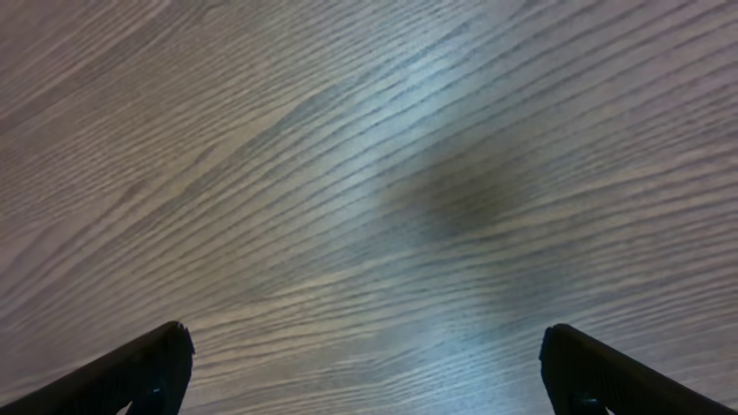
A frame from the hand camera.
The camera is separated from the surface at <87, 204> by 12 in.
In this image, the depth of the surface at <662, 69> is roughly 8 in.
The distance between the lens and the surface at <288, 119> is 10 in.
From the camera's viewpoint, the farther of the surface at <451, 209> and the surface at <150, 264> is the surface at <150, 264>.
The surface at <225, 306> and the surface at <662, 69> sit about 13 in from each other.
From the surface at <451, 209> to the surface at <87, 204> it is 12 in.
Seen from the camera, the surface at <225, 306> lies at a depth of 12 in.
